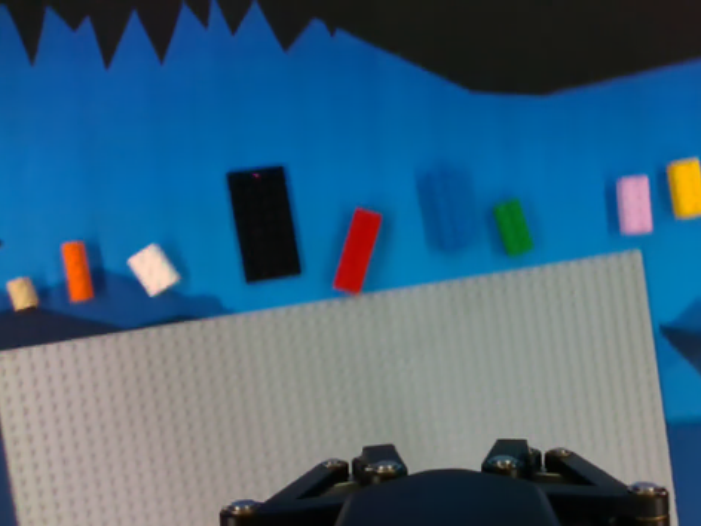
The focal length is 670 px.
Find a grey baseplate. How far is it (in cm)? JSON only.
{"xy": [342, 388], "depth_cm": 39.9}
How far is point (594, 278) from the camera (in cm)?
41.0
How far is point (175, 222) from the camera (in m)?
0.387
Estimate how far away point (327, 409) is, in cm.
39.8
